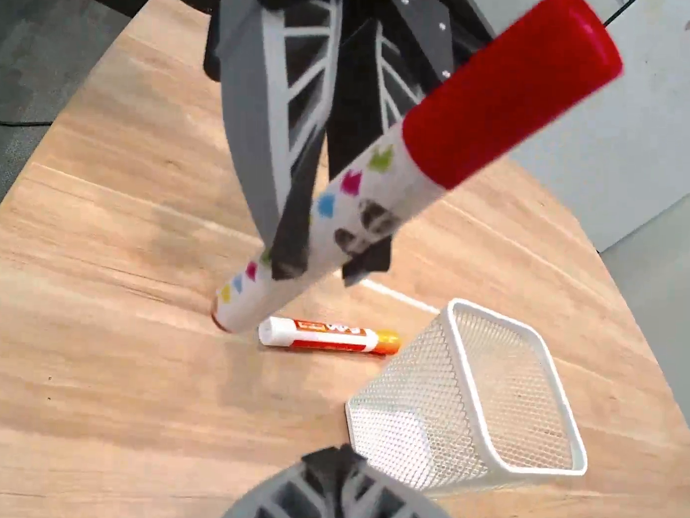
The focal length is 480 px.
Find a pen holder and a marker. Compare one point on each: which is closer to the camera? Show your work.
Pen holder: pixel (467, 412), depth ≈ 22.4 cm
Marker: pixel (555, 53), depth ≈ 6.4 cm
Compare the depths: 6.4 < 22.4
Answer: marker
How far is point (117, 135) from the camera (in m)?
0.322
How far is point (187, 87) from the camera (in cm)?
39.9
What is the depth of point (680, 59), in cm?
177.5
